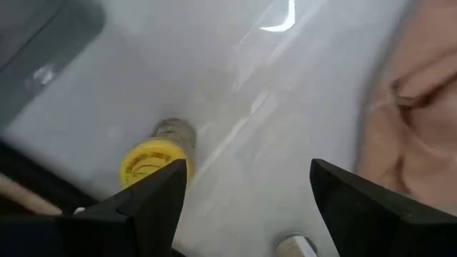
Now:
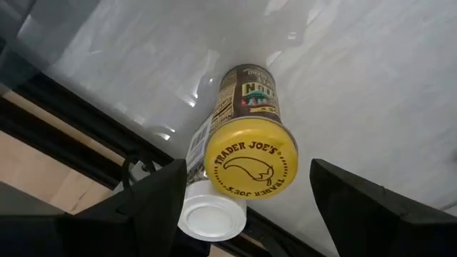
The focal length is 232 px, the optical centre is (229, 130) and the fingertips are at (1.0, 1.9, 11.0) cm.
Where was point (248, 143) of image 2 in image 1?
[149, 154]
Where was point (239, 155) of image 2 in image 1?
[142, 164]
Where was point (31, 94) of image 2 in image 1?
out of view
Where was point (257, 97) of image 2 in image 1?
[167, 132]
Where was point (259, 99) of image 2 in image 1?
[168, 133]
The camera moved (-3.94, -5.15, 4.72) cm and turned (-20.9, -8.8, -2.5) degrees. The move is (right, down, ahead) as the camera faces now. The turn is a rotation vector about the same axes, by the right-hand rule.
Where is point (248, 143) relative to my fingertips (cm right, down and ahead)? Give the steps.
Match in image 1: (149, 154)
Lens distortion: small
Corrected for the turn = (149, 154) rotated by (20.9, 8.8, 2.5) degrees = (187, 66)
Parallax in y = 66 − 143 = -77 px
Pixels from centre = 66 − 130 = -64 px
Depth = (focal length × move down − pixels from centre × move ahead) ÷ parallax = (232 × (-5.15) − (-64) × 4.72) ÷ (-77) = (-1194.8 − (-302.08)) ÷ (-77) = -892.72 ÷ (-77) = 11.6 cm
Right of the camera = (x − centre x) × depth ÷ focal length = (248 − 229) × 11.6 ÷ 232 = 1.0 cm
Down from the camera = (y − centre y) × depth ÷ focal length = (143 − 130) × 11.6 ÷ 232 = 0.6 cm
Offset = (right, down, depth) − fingertips = (1.0, 0.6, 11.6) − (1.0, 1.9, 11.0) = (0.0, -1.3, 0.6) cm
Between the fingers? maybe
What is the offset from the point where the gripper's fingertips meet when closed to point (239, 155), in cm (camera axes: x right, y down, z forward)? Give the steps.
Match in image 1: (142, 164)
Lens distortion: small
Corrected for the turn = (142, 164) rotated by (20.9, 8.8, 2.5) degrees = (180, 76)
Parallax in y = 76 − 155 = -79 px
Pixels from centre = 76 − 130 = -54 px
Depth = (focal length × move down − pixels from centre × move ahead) ÷ parallax = (232 × (-5.15) − (-54) × 4.72) ÷ (-79) = (-1194.8 − (-254.88)) ÷ (-79) = -939.92 ÷ (-79) = 11.9 cm
Right of the camera = (x − centre x) × depth ÷ focal length = (239 − 229) × 11.9 ÷ 232 = 0.5 cm
Down from the camera = (y − centre y) × depth ÷ focal length = (155 − 130) × 11.9 ÷ 232 = 1.3 cm
Offset = (right, down, depth) − fingertips = (0.5, 1.3, 11.9) − (1.0, 1.9, 11.0) = (-0.5, -0.6, 0.9) cm
Between the fingers? maybe
